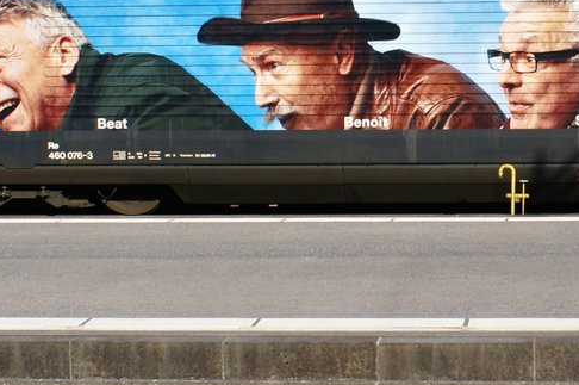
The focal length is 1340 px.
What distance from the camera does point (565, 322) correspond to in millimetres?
10146

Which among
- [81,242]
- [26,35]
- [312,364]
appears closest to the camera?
[312,364]

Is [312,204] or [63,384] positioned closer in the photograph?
[63,384]

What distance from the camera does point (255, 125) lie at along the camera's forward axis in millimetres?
16670

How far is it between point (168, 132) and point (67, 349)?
7.25 meters

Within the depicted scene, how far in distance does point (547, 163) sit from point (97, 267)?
5.90 m

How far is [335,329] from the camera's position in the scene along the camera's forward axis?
10189mm

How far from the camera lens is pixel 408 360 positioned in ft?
30.8

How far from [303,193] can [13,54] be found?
404cm

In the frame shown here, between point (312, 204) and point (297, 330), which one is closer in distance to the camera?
point (297, 330)

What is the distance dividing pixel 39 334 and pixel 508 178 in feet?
25.0

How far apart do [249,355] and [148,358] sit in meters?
0.73

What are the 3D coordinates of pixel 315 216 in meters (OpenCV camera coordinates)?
(0.31, 0.28, 16.03)

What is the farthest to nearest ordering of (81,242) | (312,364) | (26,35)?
(26,35)
(81,242)
(312,364)

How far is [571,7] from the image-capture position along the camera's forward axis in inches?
626

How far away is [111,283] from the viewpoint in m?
12.2

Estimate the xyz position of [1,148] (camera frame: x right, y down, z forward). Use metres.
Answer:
(-3.57, -0.57, 17.24)

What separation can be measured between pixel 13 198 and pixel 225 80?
3.25 meters

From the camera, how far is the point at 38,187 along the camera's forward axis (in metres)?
17.5

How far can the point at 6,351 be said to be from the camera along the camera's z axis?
9.99 meters

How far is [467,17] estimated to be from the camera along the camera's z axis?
16.1 metres

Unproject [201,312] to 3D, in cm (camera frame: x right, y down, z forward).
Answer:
(-69, 96, 1098)
